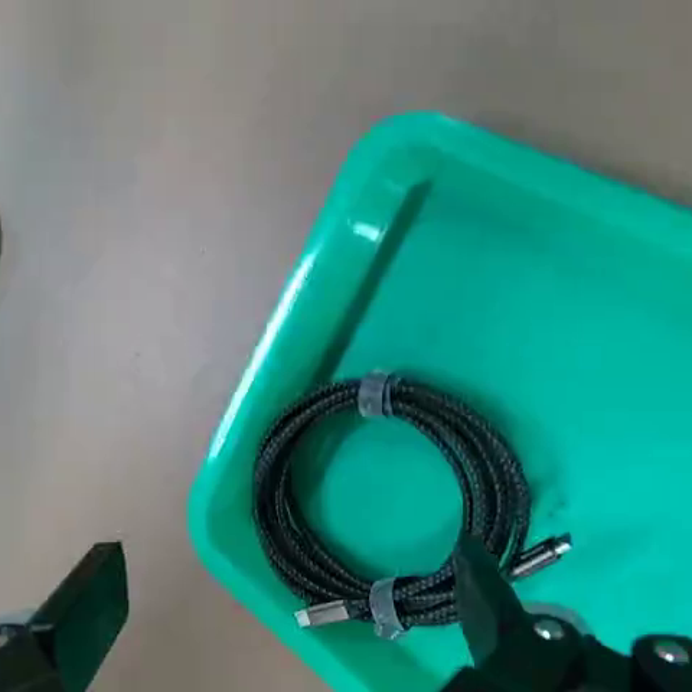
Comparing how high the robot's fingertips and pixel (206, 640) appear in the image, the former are higher.
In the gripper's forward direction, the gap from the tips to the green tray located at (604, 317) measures 10 cm.
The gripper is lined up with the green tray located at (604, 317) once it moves 13 cm right and 6 cm up.
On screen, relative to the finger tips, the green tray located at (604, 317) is higher.
